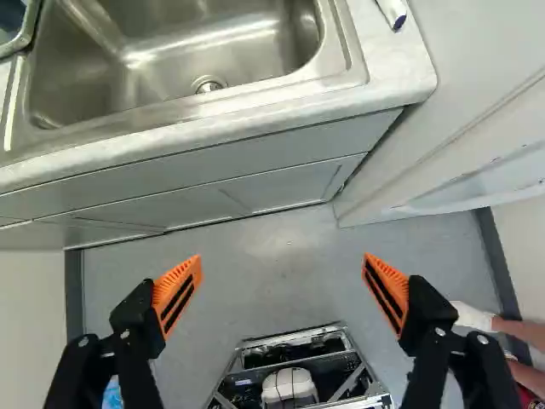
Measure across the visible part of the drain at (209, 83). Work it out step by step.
Actual size ≈ 8.1 cm
Edge pixels: (193, 88), (221, 80)
Size in pixels = √((221 − 193)² + (88 − 80)²) = 29 px
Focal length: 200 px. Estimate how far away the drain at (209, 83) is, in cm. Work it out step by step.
Distance from the camera = focal length × actual size ÷ size in pixels = 200 × 8.1 ÷ 29 = 55.9 cm
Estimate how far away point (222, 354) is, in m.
1.049
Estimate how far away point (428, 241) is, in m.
1.086
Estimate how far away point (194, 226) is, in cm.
115.1
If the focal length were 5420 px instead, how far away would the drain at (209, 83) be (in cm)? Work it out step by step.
Distance from the camera = focal length × actual size ÷ size in pixels = 5420 × 8.1 ÷ 29 = 1513.9 cm
